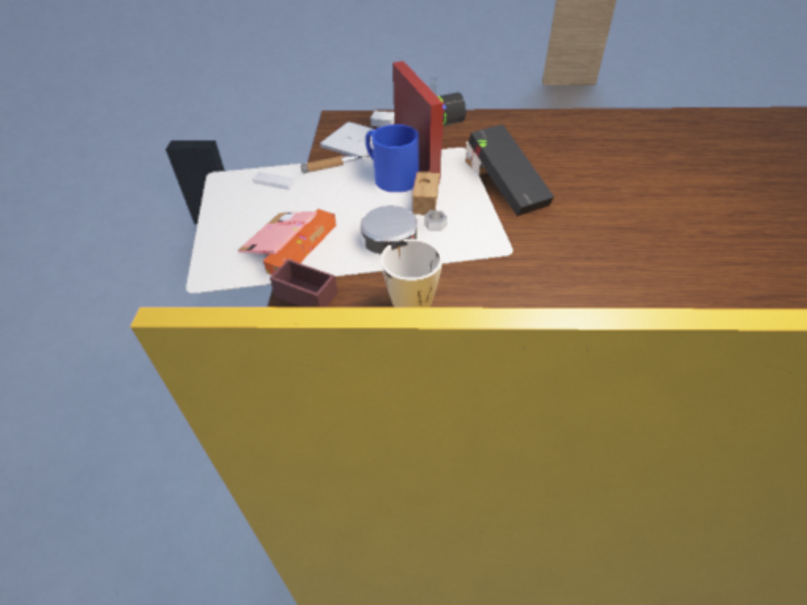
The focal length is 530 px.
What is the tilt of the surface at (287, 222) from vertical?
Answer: 70°
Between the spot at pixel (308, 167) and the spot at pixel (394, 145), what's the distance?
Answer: 6.1 inches
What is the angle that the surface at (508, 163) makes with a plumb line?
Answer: 73°
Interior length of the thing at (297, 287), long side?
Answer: 2.7 inches
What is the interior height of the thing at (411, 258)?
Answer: 3.4 inches
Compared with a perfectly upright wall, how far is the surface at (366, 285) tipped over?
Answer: 90°
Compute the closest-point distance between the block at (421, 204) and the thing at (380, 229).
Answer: 1.0 inches
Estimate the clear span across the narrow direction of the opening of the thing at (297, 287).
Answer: 1.4 inches
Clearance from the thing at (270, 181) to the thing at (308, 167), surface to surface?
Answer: 0.9 inches
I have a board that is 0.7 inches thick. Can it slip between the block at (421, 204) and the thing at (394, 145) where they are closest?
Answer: no
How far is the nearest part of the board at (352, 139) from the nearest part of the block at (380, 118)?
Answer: 0.9 inches
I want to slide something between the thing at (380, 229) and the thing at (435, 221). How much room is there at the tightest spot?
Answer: 0.7 inches
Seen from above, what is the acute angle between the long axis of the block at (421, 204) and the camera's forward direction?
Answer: 9°
